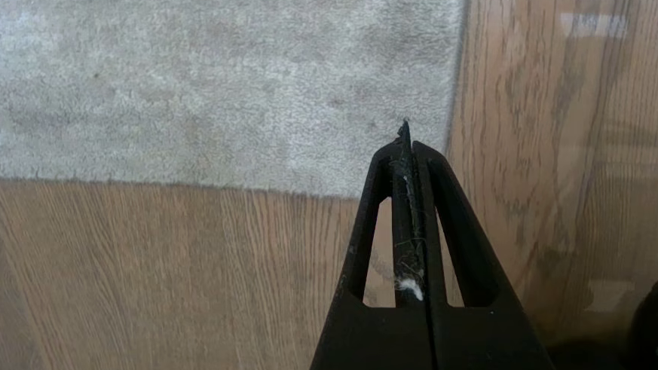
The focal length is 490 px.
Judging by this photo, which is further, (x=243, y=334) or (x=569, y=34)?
(x=243, y=334)

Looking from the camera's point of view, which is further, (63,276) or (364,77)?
(63,276)

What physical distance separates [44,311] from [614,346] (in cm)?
68.8

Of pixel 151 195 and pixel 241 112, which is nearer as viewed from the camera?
pixel 241 112

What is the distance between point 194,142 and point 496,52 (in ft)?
0.984

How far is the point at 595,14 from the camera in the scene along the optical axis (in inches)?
16.20

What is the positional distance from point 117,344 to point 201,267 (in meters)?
0.169

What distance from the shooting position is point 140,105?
0.482 meters

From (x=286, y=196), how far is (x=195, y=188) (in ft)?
0.314

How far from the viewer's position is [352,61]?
43.2 centimetres

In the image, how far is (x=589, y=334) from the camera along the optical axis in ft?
1.802

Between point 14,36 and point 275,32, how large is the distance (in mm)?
246

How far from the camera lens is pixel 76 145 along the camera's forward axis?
511mm

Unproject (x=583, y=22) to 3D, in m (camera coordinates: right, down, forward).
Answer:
(0.226, -0.144, 0.416)

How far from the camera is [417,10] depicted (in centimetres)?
41.1

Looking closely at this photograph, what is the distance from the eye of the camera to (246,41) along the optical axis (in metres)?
0.444

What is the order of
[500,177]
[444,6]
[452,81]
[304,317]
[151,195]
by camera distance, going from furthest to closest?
[304,317] → [151,195] → [500,177] → [452,81] → [444,6]

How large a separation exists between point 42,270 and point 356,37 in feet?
1.493

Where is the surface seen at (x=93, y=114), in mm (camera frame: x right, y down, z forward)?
(-229, -69, 494)

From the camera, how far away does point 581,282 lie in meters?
0.523

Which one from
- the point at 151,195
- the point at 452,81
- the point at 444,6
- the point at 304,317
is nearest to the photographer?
the point at 444,6

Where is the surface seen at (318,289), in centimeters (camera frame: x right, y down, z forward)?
(-1.1, 12.0, 56.3)

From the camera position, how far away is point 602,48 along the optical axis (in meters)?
0.422
